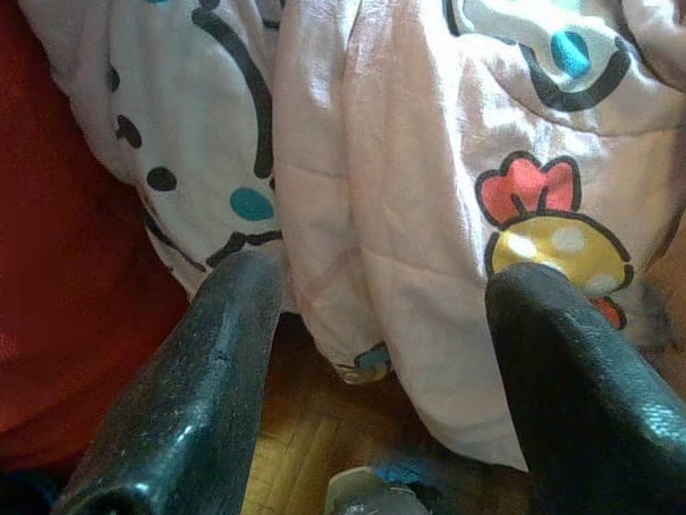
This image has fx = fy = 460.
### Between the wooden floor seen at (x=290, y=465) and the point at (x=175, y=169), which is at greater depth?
wooden floor seen at (x=290, y=465)

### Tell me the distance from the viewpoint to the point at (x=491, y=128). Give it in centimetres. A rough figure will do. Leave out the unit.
23

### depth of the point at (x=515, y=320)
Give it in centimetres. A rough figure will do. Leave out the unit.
9

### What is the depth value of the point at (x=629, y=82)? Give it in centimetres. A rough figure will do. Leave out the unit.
23

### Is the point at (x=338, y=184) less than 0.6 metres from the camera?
Yes

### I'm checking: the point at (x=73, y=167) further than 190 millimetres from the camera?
Yes

